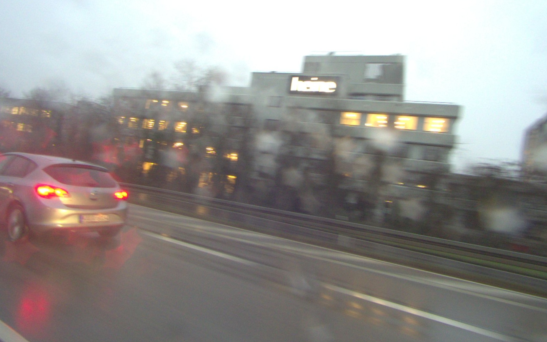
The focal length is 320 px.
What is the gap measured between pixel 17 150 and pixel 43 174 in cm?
5331

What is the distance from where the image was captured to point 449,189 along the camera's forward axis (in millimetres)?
24741

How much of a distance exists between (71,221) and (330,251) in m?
6.07

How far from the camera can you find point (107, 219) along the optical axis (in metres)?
5.09

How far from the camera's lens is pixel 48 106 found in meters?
43.0

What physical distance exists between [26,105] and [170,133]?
2356 cm

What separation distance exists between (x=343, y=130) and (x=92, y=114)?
32973 mm

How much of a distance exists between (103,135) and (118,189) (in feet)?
135

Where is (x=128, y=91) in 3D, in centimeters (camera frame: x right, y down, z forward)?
(-2718, -1420, 6073)

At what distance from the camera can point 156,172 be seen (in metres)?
37.5

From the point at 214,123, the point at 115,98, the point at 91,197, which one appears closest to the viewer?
the point at 91,197

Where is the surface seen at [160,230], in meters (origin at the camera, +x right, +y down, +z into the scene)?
(-2.90, 1.47, 8.23)

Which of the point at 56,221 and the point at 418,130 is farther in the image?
the point at 418,130

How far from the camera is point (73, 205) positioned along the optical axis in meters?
4.75

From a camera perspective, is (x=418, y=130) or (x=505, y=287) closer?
(x=505, y=287)

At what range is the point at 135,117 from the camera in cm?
3525

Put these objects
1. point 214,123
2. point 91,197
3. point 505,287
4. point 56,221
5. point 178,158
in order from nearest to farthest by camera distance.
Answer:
1. point 56,221
2. point 91,197
3. point 505,287
4. point 214,123
5. point 178,158

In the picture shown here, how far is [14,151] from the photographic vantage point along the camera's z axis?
151 ft

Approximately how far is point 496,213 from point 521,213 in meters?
1.62

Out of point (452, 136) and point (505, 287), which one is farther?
point (452, 136)

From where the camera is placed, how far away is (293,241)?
930 centimetres

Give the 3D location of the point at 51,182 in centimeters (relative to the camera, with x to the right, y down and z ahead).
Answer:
(-345, 17, 498)

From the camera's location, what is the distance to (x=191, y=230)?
8748 mm
